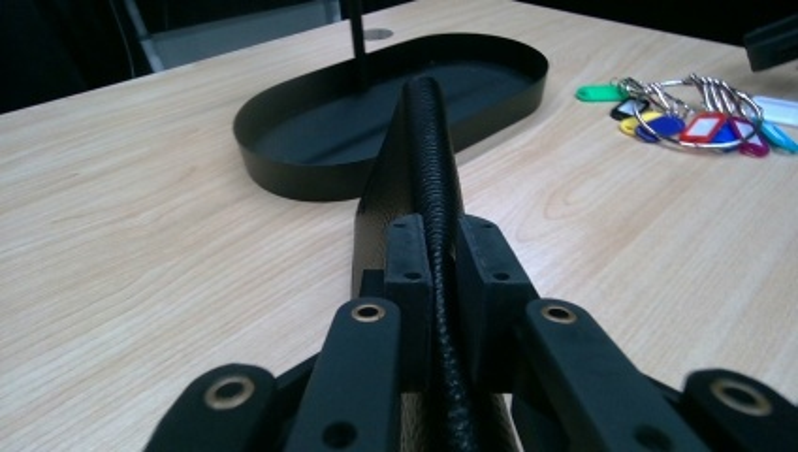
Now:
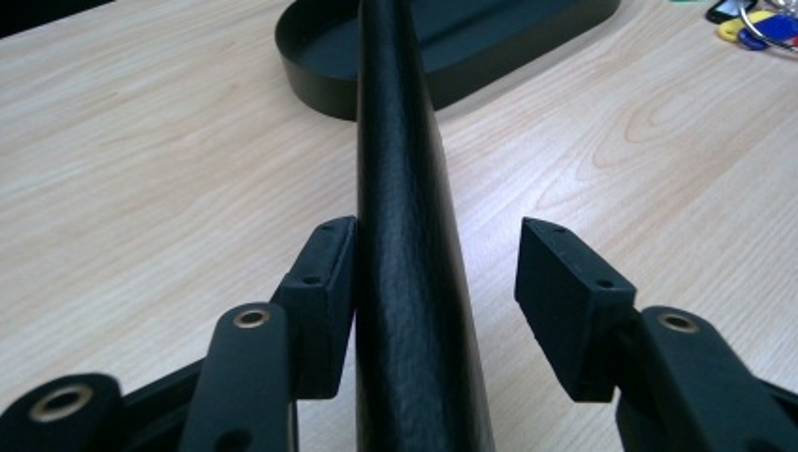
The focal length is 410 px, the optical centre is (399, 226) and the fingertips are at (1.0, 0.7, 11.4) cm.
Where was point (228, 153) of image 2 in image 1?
[180, 230]
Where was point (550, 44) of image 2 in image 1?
[482, 134]
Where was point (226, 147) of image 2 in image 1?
[179, 224]
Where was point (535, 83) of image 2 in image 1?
[467, 168]
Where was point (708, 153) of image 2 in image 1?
[614, 228]
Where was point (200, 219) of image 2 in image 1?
[144, 293]
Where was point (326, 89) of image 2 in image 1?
[279, 172]
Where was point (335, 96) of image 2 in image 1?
[287, 179]
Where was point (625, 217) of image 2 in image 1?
[543, 286]
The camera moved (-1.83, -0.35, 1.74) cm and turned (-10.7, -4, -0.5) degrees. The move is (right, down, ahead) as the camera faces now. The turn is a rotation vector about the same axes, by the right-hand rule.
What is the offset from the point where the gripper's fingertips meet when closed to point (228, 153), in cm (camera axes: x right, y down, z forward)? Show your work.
In image 1: (180, 230)
Lens distortion: small, but the parallax is too slight for a reliable depth
Estimated depth ≈ 25.5 cm
Right of the camera = (x - centre x) * depth / focal length = (228 - 399) * 25.5 / 410 = -10.6 cm
Down from the camera = (y - centre y) * depth / focal length = (153 - 226) * 25.5 / 410 = -4.5 cm
Offset = (right, down, depth) - fingertips = (-10.6, -4.5, 25.5) - (1.0, 0.7, 11.4) = (-11.6, -5.2, 14.1) cm
Is that point where the fingertips would close? no
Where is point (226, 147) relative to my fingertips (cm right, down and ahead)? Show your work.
In image 1: (179, 224)
Lens distortion: small, but the parallax is too slight for a reliable depth
Estimated depth ≈ 25.9 cm
Right of the camera = (x - centre x) * depth / focal length = (226 - 399) * 25.9 / 410 = -10.9 cm
Down from the camera = (y - centre y) * depth / focal length = (147 - 226) * 25.9 / 410 = -5.0 cm
Offset = (right, down, depth) - fingertips = (-10.9, -5.0, 25.9) - (1.0, 0.7, 11.4) = (-11.9, -5.7, 14.5) cm
Is that point where the fingertips would close? no
